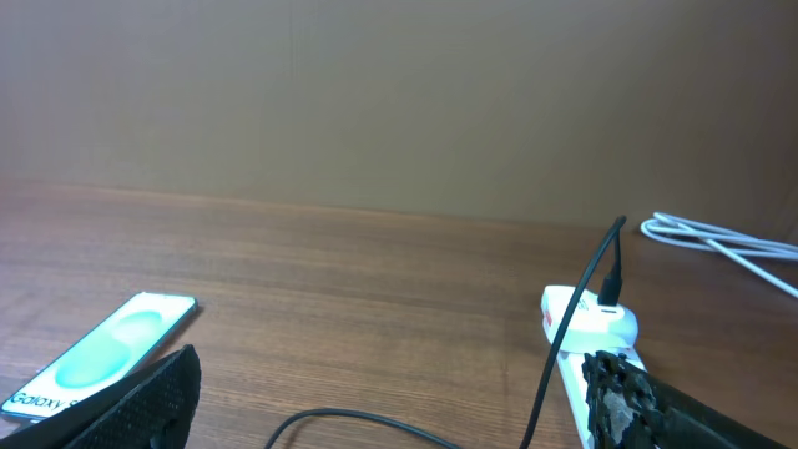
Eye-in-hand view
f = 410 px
The left/right gap between the gripper fingers and the phone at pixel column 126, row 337 measures 23.7cm left.
Moving straight along its axis, the tool tip reaches the level of the phone after 20.4cm.
